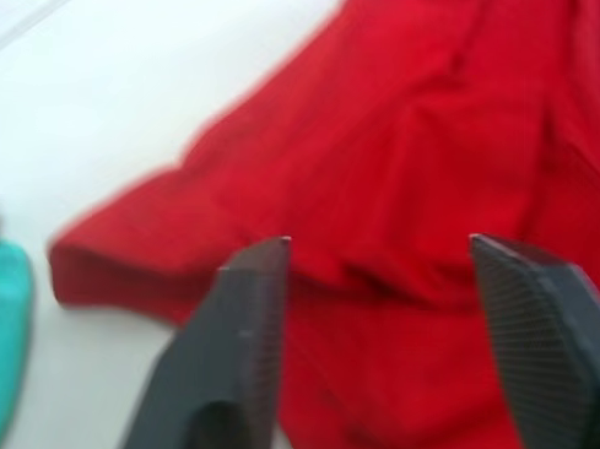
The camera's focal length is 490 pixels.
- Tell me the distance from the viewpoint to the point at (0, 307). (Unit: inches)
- roughly 7.4 in
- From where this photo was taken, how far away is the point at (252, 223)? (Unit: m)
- roughly 0.180 m
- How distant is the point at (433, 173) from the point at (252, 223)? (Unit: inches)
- roughly 2.9 in
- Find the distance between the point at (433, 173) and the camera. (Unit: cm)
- roughly 18.5 cm
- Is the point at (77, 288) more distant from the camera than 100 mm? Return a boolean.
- true
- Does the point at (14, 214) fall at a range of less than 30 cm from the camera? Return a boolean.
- true
